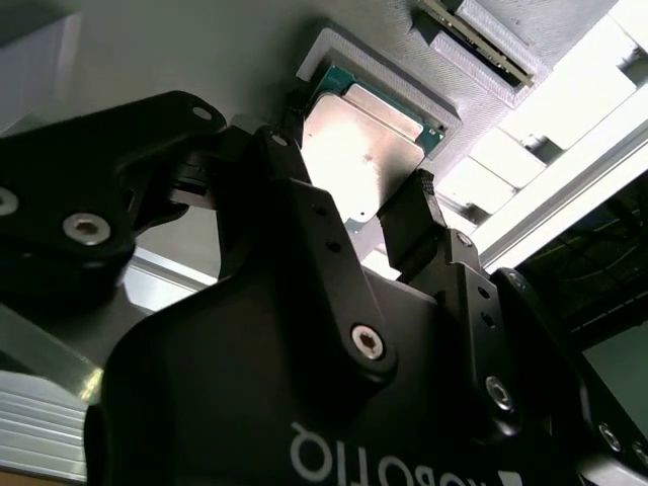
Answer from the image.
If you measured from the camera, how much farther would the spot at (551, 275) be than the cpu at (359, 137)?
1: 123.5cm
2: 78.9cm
1
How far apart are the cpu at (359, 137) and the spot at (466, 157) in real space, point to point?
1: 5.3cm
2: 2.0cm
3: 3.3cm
1
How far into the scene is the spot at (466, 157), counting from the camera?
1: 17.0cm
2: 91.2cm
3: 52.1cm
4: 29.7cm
1
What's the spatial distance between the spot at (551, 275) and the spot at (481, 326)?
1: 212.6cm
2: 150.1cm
2
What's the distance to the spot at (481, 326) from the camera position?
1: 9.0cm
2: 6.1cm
1
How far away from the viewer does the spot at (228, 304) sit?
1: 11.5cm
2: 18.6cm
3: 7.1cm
3
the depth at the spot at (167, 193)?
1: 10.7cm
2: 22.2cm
1
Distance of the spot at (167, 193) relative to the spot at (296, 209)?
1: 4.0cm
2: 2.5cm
1
